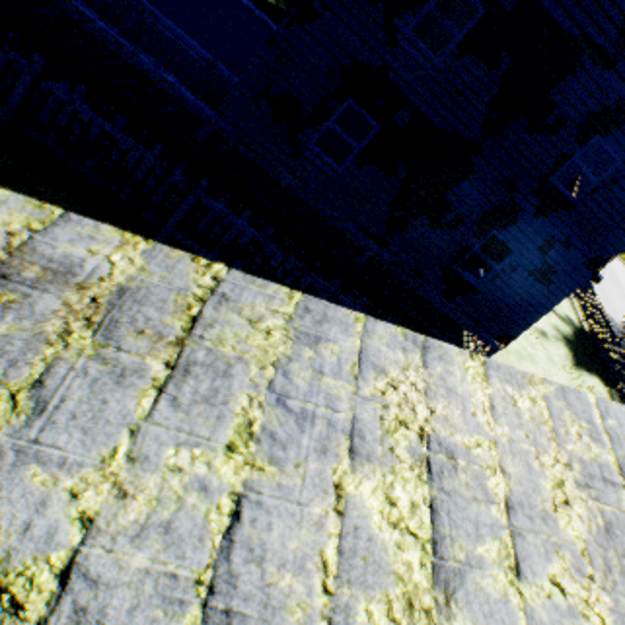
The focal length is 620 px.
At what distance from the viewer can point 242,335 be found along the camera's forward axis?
2791 millimetres

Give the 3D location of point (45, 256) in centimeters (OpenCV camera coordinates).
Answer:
(-105, -23, 282)

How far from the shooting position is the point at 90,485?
201 centimetres

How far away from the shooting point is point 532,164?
49.0 feet

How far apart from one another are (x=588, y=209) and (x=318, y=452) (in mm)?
15179

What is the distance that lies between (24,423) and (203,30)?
19.0m

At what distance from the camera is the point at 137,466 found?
2.11 metres

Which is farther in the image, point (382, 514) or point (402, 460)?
point (402, 460)

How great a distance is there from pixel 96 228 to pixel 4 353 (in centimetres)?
92

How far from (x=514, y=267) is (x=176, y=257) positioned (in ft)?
48.7

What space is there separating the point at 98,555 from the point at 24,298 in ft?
3.71

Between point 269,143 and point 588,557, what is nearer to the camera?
point 588,557

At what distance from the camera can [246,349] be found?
273 cm

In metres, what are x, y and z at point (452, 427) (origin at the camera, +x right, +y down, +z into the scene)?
(0.64, 0.52, 2.72)

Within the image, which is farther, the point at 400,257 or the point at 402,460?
the point at 400,257

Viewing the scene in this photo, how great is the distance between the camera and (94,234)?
3.05 metres

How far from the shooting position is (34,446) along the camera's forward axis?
207 centimetres

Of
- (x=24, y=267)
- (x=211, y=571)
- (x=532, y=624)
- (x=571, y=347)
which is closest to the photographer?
(x=211, y=571)

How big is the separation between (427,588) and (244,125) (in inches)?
578

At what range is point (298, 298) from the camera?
3.15 meters

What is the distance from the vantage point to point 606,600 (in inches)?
85.8

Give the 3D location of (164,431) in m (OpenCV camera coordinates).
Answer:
(-0.48, 0.41, 2.26)

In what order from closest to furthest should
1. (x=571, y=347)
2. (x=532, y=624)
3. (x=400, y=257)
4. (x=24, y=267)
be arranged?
(x=532, y=624) → (x=24, y=267) → (x=400, y=257) → (x=571, y=347)
